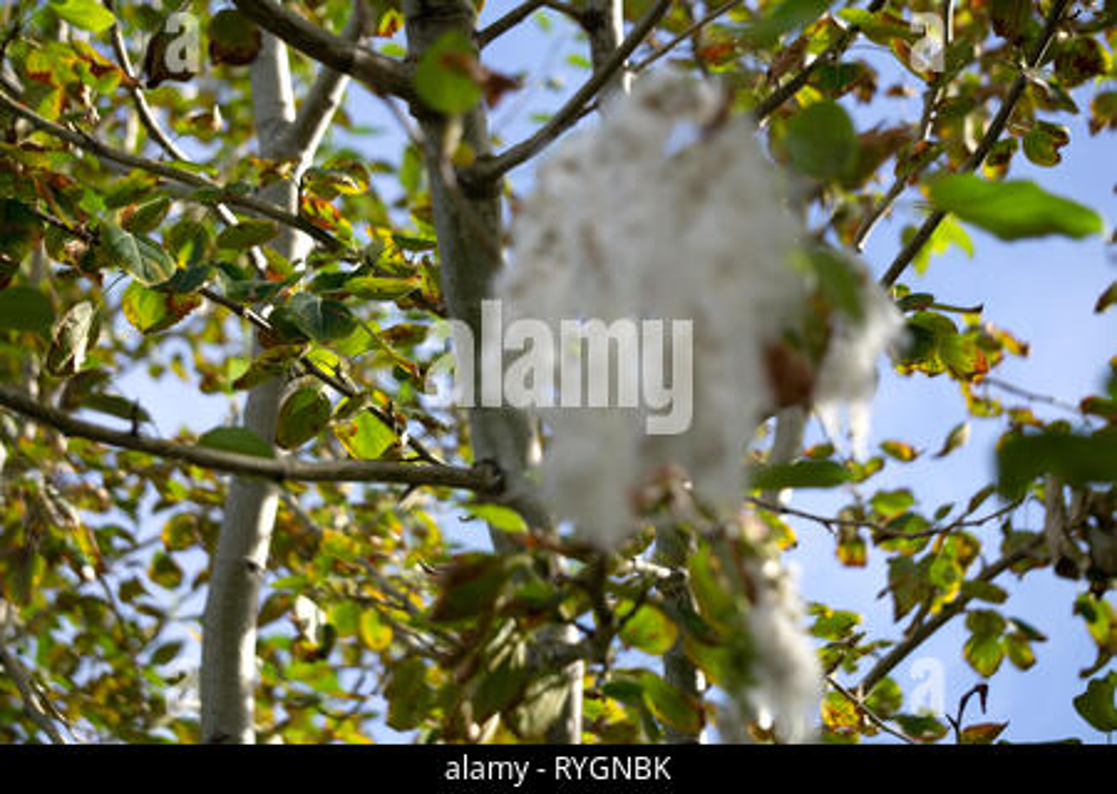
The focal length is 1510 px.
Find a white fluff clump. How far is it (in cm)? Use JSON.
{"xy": [668, 261], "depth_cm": 42.5}
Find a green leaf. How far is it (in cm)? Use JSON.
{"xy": [1013, 207], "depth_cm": 46.5}
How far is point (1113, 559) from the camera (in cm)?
58.9
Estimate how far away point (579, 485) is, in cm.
44.3
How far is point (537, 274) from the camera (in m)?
0.464
